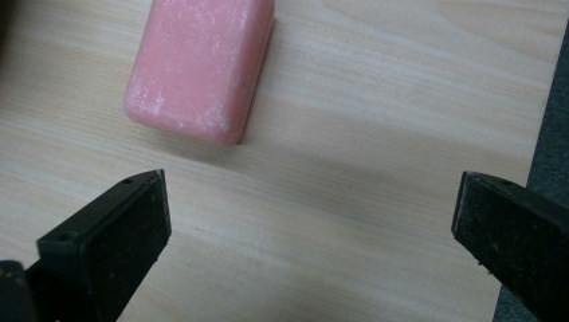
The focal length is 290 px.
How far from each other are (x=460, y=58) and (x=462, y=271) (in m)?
0.10

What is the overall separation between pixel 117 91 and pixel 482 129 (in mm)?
191

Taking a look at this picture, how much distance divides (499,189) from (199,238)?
0.13m

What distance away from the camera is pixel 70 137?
16.5 centimetres

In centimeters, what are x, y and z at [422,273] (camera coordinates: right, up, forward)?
(6.5, -5.3, 13.8)

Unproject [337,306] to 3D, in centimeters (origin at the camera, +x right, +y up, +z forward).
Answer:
(2.6, -7.1, 14.1)

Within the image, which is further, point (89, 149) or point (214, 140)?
point (89, 149)

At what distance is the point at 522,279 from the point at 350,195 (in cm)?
8.0

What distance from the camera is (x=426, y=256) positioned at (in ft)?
0.45

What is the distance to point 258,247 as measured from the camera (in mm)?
148

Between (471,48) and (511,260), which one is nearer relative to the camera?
(511,260)

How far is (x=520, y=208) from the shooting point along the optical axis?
68 millimetres

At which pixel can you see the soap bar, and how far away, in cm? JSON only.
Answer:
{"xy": [201, 66], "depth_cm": 12.5}

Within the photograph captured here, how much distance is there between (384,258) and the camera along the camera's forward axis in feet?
0.46

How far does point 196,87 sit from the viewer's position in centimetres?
12.5

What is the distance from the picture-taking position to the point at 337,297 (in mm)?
142

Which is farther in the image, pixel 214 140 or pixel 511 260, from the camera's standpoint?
pixel 214 140

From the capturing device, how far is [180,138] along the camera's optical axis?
0.16 meters
